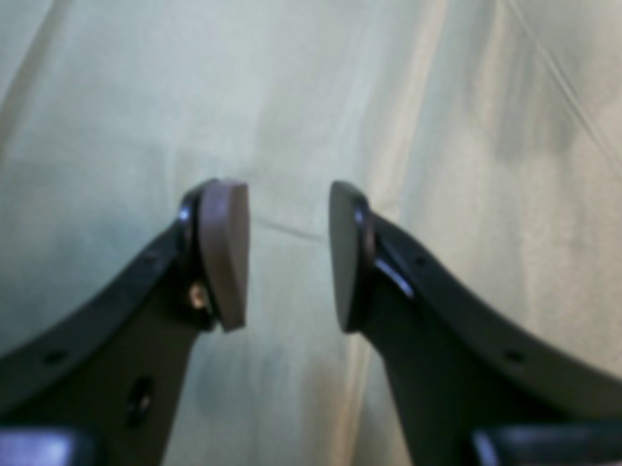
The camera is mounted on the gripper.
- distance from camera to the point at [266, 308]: 18.1 cm
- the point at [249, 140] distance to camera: 20.1 cm
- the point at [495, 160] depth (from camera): 20.2 cm
